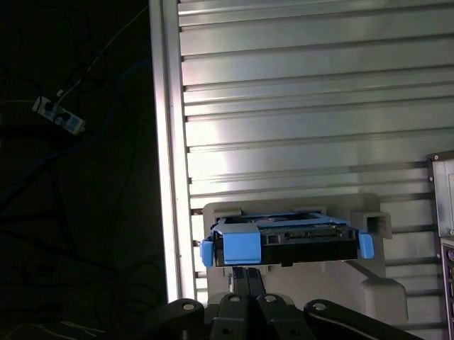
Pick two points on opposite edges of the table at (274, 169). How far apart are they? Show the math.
Actual size ~ 33.6 cm
Opposite edges: (159, 169), (426, 169)
Apparent size = 426 - 159 = 267 px
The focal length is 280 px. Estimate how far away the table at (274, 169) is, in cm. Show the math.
Distance from the camera = focal length * actual size / apparent size = 280 * 33.6 / 267 = 35.2 cm
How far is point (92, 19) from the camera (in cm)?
122.8
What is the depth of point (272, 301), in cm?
11.0
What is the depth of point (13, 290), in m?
1.19
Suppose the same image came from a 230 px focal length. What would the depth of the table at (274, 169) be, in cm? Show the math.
Distance from the camera = focal length * actual size / apparent size = 230 * 33.6 / 267 = 28.9 cm
